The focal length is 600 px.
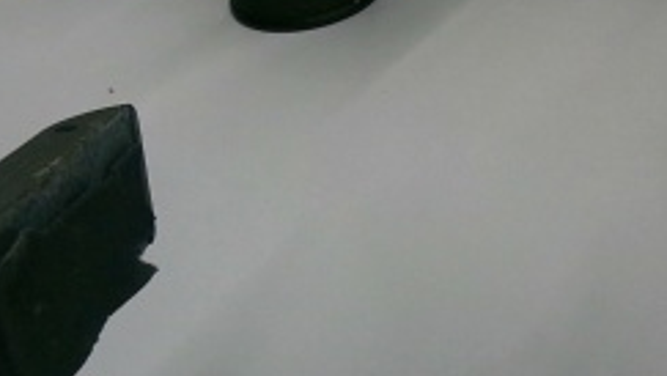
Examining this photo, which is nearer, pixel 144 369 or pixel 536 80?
pixel 144 369

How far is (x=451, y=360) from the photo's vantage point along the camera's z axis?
15.2 cm

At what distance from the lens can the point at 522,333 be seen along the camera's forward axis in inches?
6.05

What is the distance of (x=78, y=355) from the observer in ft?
0.27

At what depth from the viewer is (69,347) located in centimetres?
7.9

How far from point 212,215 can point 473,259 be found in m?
0.09

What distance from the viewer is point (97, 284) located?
0.09m

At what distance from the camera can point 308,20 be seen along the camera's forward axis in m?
0.29

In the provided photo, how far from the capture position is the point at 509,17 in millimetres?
269

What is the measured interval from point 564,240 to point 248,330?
0.10 m

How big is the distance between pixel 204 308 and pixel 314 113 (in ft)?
0.31

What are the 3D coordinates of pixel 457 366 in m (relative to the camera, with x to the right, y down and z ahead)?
(0.031, 0.045, 0.151)

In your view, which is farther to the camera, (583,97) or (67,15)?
(67,15)

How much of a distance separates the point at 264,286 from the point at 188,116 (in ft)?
0.34

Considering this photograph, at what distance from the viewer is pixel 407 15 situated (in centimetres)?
28.7

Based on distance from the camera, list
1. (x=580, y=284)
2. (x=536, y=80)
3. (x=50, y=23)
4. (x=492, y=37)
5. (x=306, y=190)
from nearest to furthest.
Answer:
(x=580, y=284)
(x=306, y=190)
(x=536, y=80)
(x=492, y=37)
(x=50, y=23)

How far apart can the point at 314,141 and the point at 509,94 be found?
7.8 cm

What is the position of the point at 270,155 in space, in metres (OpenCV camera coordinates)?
(-0.023, -0.013, 0.226)

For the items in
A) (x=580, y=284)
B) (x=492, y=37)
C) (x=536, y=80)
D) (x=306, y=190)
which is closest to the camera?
(x=580, y=284)

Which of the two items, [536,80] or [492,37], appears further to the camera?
[492,37]

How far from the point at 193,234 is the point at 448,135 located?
0.10 meters

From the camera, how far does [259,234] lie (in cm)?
19.7

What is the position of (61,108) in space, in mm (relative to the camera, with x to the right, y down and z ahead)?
(-122, -36, 278)
